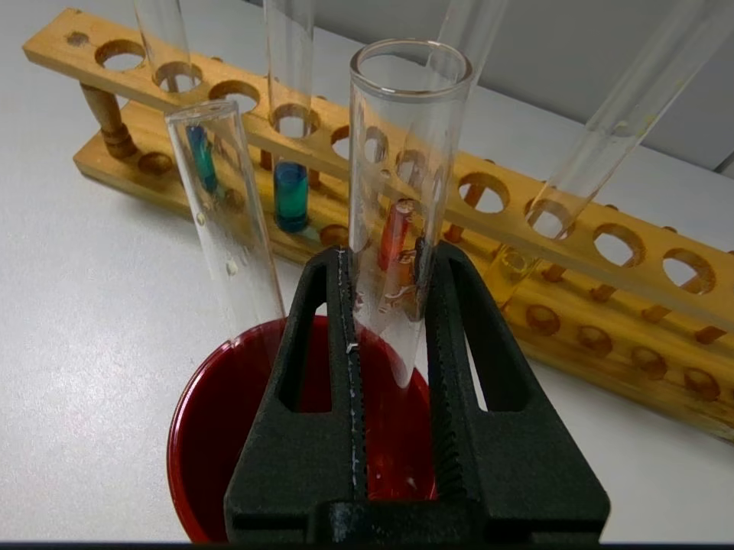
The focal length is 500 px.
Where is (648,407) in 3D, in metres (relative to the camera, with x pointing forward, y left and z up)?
(0.268, -0.149, -0.071)

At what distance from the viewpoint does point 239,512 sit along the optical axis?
0.245ft

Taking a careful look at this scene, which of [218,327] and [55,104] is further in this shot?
[55,104]

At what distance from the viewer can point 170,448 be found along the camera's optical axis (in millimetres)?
136

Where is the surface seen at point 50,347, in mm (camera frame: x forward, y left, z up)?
(232, 153, -35)

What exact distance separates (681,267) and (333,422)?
1.029ft

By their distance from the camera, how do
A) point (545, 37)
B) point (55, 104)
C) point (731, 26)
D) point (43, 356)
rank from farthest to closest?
1. point (545, 37)
2. point (55, 104)
3. point (43, 356)
4. point (731, 26)

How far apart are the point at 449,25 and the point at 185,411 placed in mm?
141

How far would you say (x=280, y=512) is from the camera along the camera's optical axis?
0.246 feet

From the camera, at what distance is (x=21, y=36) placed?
13.78 inches

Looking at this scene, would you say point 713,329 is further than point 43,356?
Yes

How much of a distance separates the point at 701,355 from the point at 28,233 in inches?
14.67

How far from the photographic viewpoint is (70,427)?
8.44 inches

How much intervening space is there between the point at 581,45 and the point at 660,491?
28.6cm

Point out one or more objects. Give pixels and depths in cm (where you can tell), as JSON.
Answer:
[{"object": "red cup", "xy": [219, 428], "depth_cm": 16.4}, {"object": "emptied glass test tube", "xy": [399, 192]}]

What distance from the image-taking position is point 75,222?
27.2cm

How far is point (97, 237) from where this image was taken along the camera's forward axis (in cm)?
26.9

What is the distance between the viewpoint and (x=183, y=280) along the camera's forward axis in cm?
26.4
